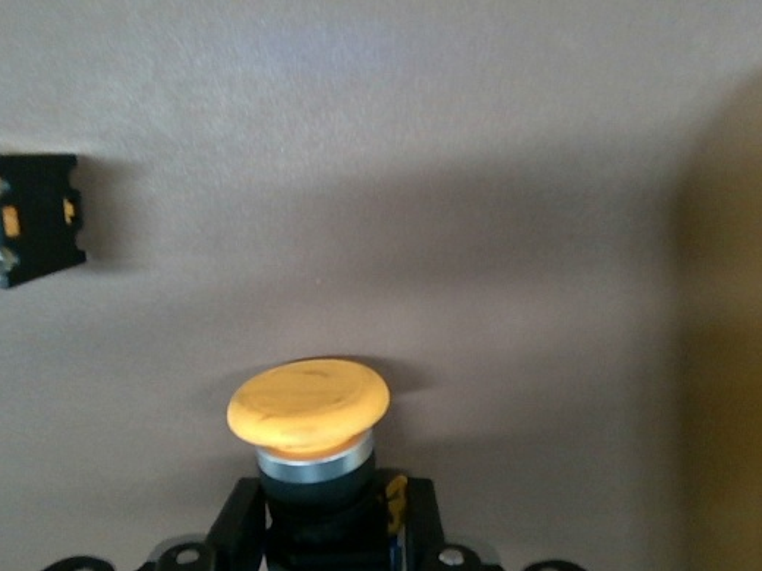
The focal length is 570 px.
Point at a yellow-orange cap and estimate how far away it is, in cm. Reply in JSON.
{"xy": [305, 410], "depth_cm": 13.2}
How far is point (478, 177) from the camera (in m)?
0.141
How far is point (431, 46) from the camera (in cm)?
13.4
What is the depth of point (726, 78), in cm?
13.0
